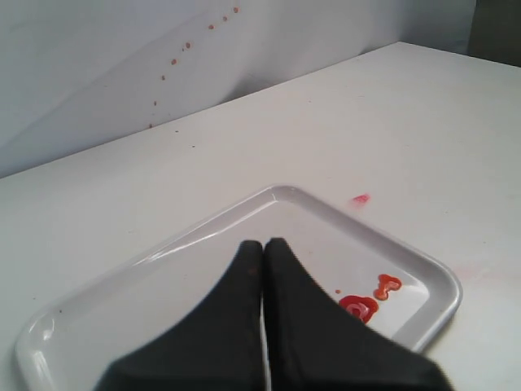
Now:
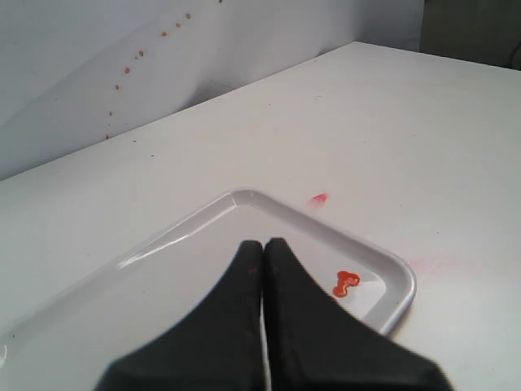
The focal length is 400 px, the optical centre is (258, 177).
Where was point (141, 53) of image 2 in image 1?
[188, 45]
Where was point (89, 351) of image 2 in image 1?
[132, 332]
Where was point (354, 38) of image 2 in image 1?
[398, 39]
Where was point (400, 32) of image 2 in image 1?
[447, 34]
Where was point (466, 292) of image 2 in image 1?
[513, 305]
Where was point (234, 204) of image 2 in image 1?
[274, 199]
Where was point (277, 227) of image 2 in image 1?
[316, 225]
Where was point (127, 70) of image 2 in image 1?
[173, 61]
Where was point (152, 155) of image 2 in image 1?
[193, 147]
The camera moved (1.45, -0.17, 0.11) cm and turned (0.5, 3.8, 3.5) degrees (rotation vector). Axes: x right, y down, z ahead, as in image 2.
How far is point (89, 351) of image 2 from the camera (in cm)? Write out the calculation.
In image 1: (132, 332)
Lens distortion: small
Without the rotation = (132, 332) rotated by (-0.5, -3.8, -3.5) degrees = (112, 348)
Disparity in x = 112 - 89 = 23 px
Pixels from centre = 112 - 258 = -146 px
Depth = (focal length * move right - pixels from centre * move ahead) / disparity = (400 * 1.45 - (-146) * 0.11) / 23 = (580 - (-16.06)) / 23 = 596.06 / 23 = 25.9 cm
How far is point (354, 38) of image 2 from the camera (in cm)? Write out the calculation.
In image 1: (398, 39)
Lens distortion: small
Without the rotation = (398, 39) rotated by (-0.5, -3.8, -3.5) degrees = (360, 38)
Disparity in x = 360 - 354 = 6 px, too small to triangulate
Depth ≈ 86.3 cm
